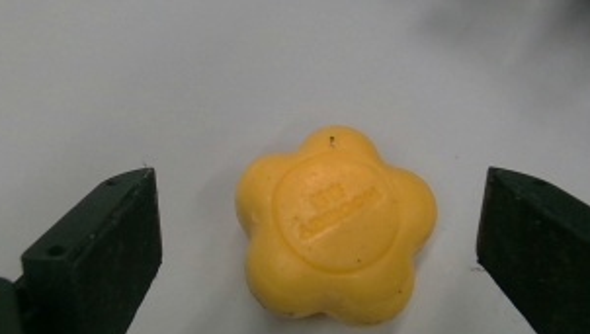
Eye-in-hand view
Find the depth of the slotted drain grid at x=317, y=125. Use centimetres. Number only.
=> Slotted drain grid not visible.
Next, the distance between the yellow flower-shaped soap at x=335, y=225 and the spot at pixel x=71, y=59. Use centimetres. Number only.
=> 15.1
